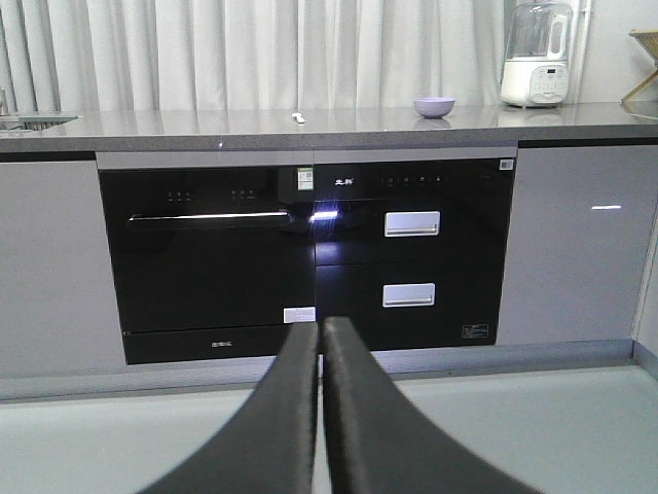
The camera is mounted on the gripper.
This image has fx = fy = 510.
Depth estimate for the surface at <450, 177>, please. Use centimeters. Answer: 147.2 centimeters.
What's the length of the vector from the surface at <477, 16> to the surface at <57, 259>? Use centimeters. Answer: 167.6 centimeters.
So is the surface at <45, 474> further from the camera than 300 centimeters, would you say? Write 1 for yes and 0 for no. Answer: 0
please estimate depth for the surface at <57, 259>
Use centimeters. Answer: 144.6 centimeters.
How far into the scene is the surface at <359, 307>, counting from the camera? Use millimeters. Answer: 1588 millimeters.
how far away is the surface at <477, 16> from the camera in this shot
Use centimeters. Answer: 193.4 centimeters.
